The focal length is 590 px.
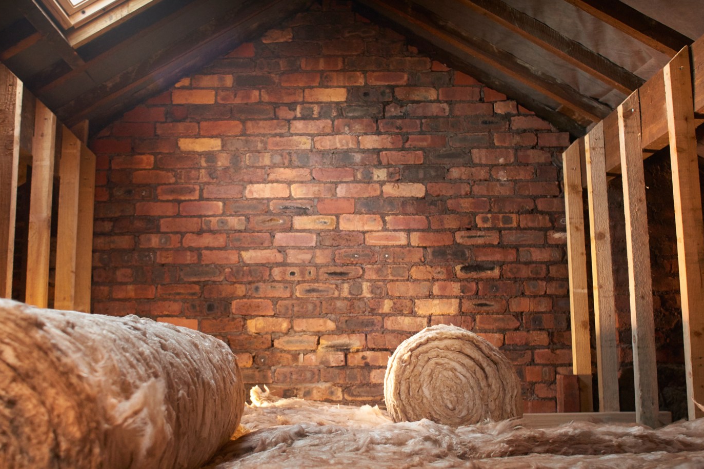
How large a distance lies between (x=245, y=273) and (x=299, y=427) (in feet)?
6.00

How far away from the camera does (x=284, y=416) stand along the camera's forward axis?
2.52 meters

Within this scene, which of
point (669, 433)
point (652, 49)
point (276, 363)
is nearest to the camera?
point (669, 433)

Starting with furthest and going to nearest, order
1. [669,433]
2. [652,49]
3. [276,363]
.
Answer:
[276,363] → [652,49] → [669,433]

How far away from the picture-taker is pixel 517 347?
3.61 m

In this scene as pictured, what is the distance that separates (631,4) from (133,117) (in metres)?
2.83

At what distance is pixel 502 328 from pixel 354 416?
1343mm

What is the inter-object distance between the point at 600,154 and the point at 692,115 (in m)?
0.86

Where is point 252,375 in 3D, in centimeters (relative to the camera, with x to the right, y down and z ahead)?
(-61, 85, 352)

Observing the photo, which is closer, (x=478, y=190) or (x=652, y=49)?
(x=652, y=49)

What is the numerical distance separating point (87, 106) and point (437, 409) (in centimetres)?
248

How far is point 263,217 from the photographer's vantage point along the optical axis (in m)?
3.67

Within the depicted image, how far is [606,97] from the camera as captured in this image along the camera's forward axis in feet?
10.6

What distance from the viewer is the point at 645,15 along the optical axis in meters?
2.62

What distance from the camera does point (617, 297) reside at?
376cm

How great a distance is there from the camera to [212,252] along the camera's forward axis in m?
3.63

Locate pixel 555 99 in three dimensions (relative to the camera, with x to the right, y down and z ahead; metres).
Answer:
(1.16, -0.77, 3.51)

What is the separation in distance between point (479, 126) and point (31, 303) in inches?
110

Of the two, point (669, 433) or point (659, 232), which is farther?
point (659, 232)

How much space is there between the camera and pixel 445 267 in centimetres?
367

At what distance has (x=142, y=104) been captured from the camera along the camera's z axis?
3.77m

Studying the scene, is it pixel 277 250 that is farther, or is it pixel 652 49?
pixel 277 250

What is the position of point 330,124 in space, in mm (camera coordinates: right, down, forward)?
(-141, -706, 3805)
